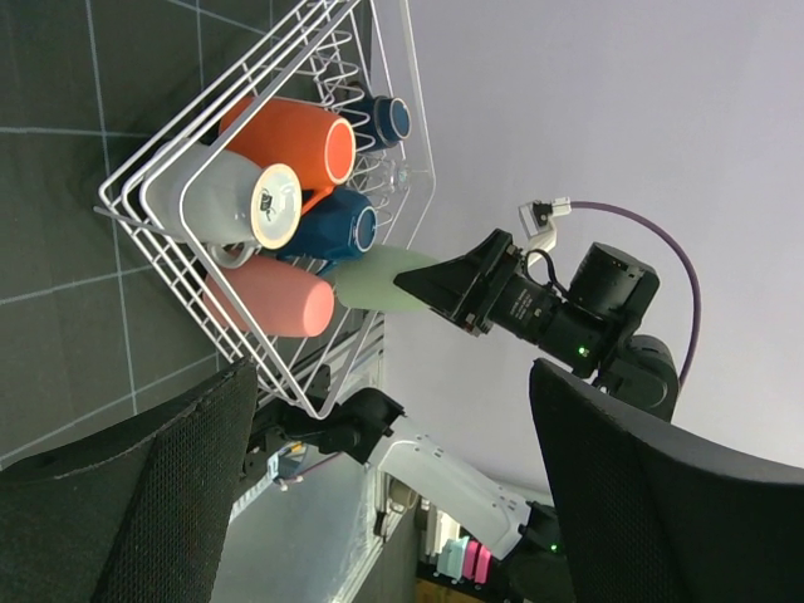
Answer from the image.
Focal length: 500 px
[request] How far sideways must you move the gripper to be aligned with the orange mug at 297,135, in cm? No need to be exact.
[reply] left by 8 centimetres
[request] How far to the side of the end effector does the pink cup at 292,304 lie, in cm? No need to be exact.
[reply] left by 9 centimetres
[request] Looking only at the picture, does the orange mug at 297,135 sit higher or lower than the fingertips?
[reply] higher
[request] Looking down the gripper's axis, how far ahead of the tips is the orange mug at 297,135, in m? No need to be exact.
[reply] 0.30 metres
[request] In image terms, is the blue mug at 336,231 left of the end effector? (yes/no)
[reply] yes
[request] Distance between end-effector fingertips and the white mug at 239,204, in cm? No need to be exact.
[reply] 25 centimetres
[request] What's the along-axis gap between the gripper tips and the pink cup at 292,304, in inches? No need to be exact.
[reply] 8 inches
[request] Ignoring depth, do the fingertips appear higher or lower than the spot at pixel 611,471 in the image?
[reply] higher
